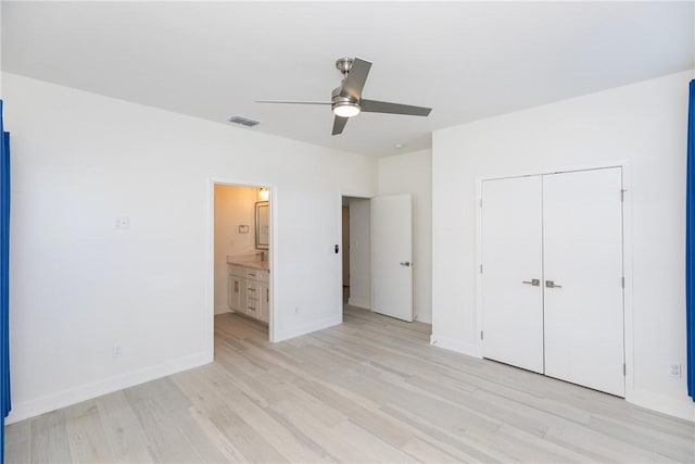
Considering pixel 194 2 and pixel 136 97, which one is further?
pixel 136 97

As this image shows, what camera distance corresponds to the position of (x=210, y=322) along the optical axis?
363 cm

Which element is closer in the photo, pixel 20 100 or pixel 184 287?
pixel 20 100

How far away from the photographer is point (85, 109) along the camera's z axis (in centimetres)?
287

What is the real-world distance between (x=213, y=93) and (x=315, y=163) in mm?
1955

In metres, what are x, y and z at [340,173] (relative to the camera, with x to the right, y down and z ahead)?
(-0.11, -0.91, 5.07)

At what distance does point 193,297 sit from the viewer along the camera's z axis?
352 cm

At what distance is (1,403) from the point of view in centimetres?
191

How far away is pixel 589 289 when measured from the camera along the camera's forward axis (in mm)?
2994

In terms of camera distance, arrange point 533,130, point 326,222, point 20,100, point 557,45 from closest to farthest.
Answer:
point 557,45, point 20,100, point 533,130, point 326,222

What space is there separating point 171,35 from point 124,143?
4.83 ft

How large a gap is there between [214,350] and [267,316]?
91 centimetres

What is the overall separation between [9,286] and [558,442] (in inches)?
163

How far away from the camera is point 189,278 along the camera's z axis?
11.4ft

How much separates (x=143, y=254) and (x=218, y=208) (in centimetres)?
259

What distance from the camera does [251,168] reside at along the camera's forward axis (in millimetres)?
4023

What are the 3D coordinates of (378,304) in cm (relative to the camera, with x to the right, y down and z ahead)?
(53, 124, 559)

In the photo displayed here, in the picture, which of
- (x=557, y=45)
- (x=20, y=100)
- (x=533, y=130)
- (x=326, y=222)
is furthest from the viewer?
(x=326, y=222)

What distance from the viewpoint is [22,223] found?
2.57m

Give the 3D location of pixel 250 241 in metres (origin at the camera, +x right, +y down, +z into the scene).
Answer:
(-1.81, 0.18, 6.10)

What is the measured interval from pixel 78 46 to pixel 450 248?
380cm

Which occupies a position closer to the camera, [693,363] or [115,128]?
[693,363]

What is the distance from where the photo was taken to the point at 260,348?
4051mm
